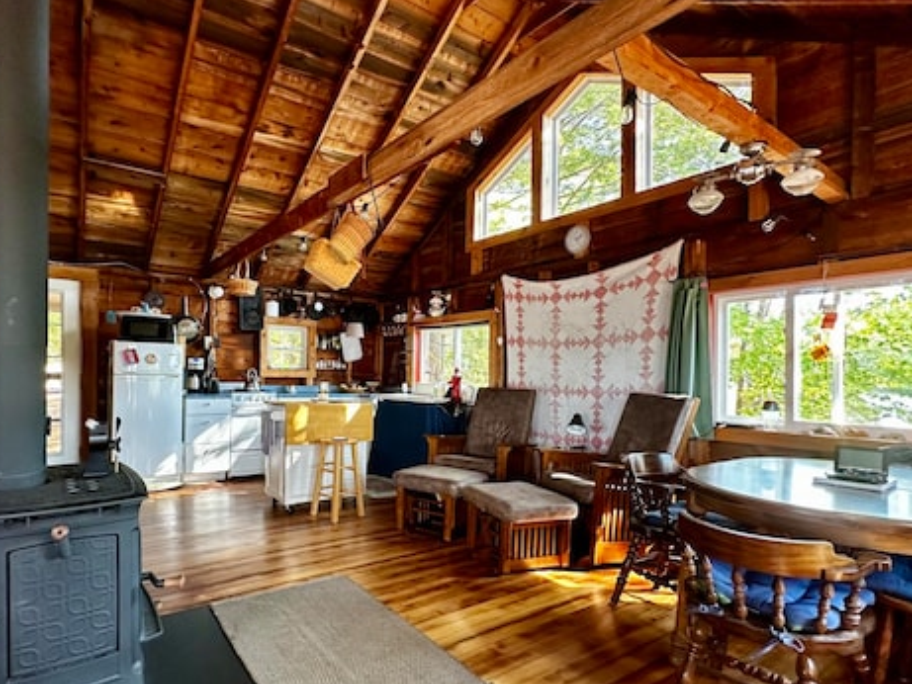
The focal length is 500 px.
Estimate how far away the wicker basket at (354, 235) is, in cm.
310.2
